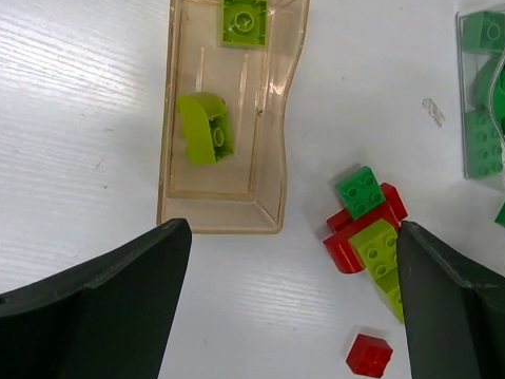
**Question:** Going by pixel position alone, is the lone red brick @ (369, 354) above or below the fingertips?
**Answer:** below

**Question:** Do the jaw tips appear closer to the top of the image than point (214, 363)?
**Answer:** yes

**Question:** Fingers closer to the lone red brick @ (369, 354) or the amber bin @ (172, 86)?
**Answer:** the amber bin

